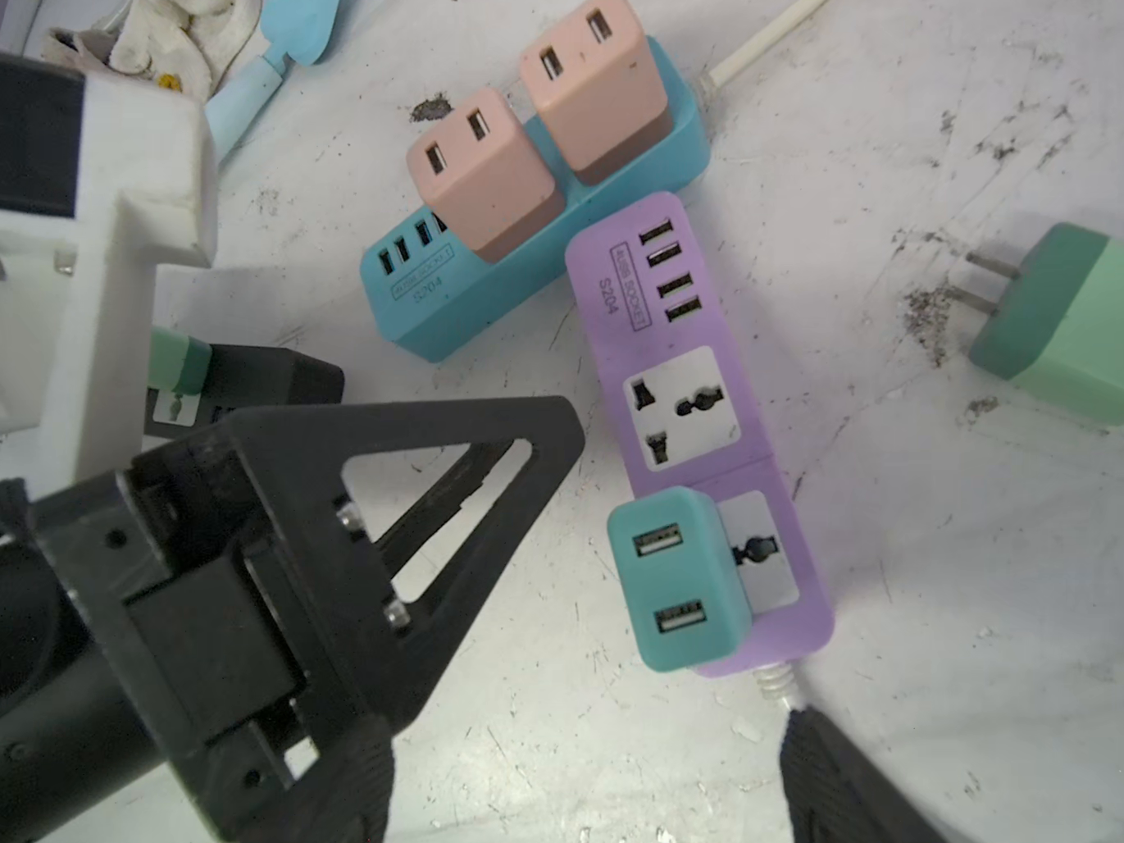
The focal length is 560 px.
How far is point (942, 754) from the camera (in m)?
0.175
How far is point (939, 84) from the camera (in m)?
0.209
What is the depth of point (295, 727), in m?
0.106
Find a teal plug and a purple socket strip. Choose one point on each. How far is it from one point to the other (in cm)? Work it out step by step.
Teal plug: pixel (691, 617), depth ≈ 13.6 cm
Purple socket strip: pixel (664, 348), depth ≈ 19.8 cm
Offset across the image ≈ 7.0 cm
Depth offset = 19.8 - 13.6 = 6.2 cm
Straight-line distance = √(offset across the image² + depth offset²) = √(7.0² + 6.2²) = 9.4 cm
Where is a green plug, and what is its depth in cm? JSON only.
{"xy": [1101, 327], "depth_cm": 15.7}
